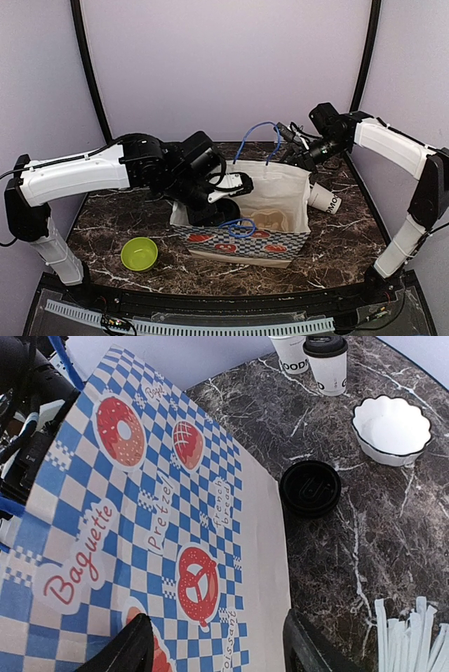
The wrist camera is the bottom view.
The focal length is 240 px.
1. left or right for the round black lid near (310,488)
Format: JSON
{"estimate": "right"}
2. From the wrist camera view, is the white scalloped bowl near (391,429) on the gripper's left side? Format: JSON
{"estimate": false}
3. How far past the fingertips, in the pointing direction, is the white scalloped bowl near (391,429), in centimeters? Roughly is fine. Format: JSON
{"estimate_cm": 29}
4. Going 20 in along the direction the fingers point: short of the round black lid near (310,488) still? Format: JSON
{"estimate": false}
